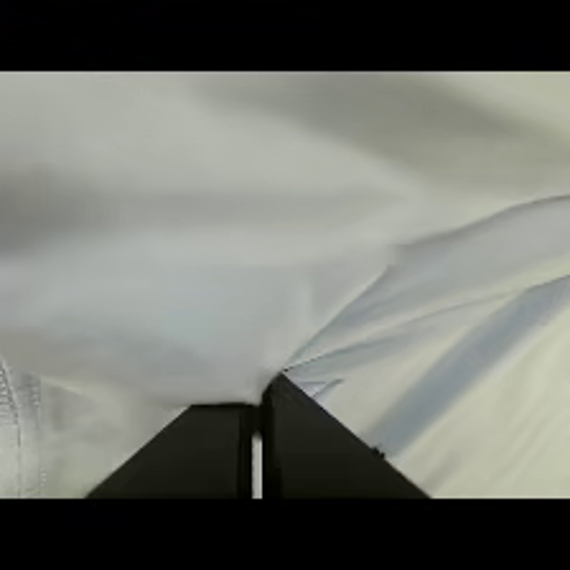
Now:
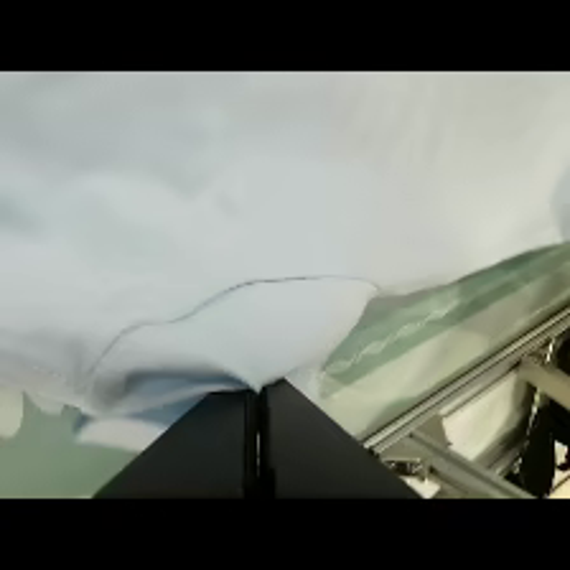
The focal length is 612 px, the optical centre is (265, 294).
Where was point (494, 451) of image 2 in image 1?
out of view
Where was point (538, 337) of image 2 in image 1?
out of view
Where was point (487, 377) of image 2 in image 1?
out of view
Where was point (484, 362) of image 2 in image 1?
out of view
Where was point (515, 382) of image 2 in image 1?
out of view
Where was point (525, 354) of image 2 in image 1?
out of view
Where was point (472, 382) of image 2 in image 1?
out of view
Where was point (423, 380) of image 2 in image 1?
out of view
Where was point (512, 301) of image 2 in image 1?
out of view
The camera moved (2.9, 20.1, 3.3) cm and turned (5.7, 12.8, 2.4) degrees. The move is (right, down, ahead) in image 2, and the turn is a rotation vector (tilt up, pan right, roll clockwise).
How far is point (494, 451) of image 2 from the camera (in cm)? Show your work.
Match in image 1: out of view, so can't triangulate
Depth by eye ≈ 60.1 cm
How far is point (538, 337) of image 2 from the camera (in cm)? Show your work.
Match in image 1: out of view, so can't triangulate
Depth by eye ≈ 55.6 cm
